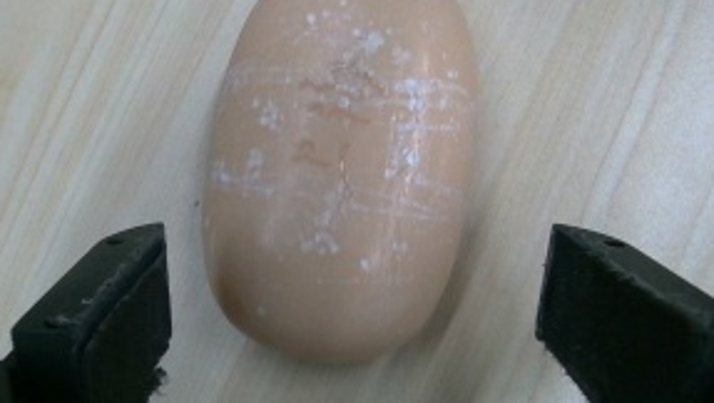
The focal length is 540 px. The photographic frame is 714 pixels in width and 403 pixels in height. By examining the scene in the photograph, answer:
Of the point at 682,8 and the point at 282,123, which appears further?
the point at 682,8

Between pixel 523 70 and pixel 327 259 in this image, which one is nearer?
pixel 327 259

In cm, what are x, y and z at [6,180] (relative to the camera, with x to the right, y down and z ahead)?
(-9.8, -0.6, 14.2)

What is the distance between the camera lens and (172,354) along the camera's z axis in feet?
0.43

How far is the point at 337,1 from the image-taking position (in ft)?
0.39

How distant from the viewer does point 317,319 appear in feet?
0.36

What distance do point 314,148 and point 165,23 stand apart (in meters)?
0.07

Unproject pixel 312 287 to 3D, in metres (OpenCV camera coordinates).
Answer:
(-0.009, 0.017, 0.108)

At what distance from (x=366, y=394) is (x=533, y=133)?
0.07 m

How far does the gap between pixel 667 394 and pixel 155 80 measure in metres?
0.13

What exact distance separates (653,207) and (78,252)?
144 mm

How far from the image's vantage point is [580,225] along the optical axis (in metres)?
0.13

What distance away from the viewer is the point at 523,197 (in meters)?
0.13

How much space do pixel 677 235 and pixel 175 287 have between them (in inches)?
4.79

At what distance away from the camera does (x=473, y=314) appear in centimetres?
13.0

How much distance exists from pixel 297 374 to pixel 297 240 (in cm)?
4.1

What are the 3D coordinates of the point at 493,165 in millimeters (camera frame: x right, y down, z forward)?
(33, -9, 136)

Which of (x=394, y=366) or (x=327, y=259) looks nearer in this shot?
(x=327, y=259)

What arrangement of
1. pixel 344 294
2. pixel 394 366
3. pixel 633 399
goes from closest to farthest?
pixel 633 399
pixel 344 294
pixel 394 366

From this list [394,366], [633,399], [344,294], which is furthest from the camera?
[394,366]

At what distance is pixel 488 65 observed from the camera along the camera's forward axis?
5.52 inches

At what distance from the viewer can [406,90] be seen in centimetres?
11.5

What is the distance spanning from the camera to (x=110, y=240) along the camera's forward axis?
0.09 meters
